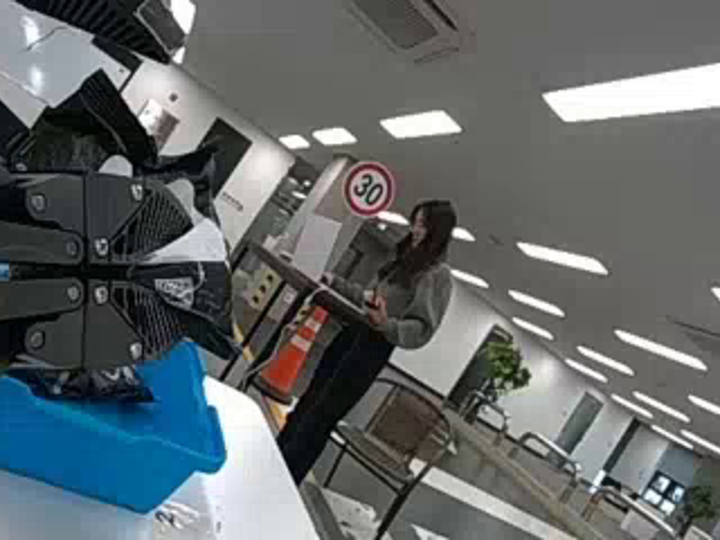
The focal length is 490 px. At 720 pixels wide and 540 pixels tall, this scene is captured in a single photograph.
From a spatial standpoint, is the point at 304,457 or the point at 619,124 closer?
the point at 304,457

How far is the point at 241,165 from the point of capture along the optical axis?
6.678 metres

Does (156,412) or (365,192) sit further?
(365,192)

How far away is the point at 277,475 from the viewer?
63.5cm

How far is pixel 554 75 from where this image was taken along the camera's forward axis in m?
2.886

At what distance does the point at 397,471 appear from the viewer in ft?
7.577

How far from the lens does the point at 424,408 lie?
2.541m

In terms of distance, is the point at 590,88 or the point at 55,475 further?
the point at 590,88

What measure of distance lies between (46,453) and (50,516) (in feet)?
0.144

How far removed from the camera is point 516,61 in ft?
9.786

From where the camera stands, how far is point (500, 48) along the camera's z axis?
2.965m

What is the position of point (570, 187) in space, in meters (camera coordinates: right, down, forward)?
(1.644, -0.645, 3.852)

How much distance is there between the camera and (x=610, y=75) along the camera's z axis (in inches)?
103.73

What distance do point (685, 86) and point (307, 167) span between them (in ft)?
16.854

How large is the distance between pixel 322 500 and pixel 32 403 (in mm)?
2508

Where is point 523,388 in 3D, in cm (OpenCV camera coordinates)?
(218.4, 158.8, 660.7)

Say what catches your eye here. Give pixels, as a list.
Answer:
- package (214, 295)

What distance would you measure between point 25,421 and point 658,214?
3958mm
